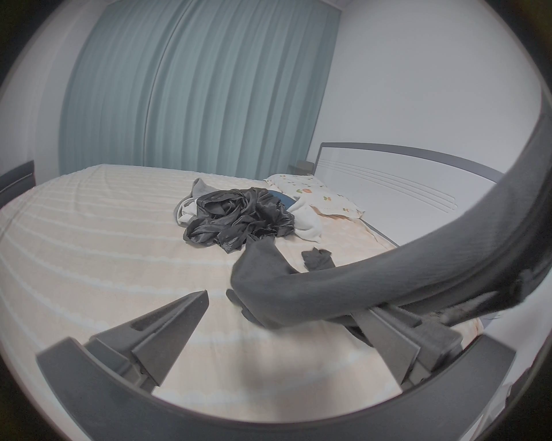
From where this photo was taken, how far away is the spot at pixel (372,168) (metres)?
Its depth is about 0.707 metres.
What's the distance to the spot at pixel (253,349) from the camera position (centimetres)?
About 15.8 centimetres from the camera.
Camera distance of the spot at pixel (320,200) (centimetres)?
About 72.6 centimetres.
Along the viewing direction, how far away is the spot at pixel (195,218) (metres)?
It's 0.352 metres away.
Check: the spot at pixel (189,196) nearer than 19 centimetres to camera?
no
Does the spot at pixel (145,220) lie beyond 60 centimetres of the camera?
no
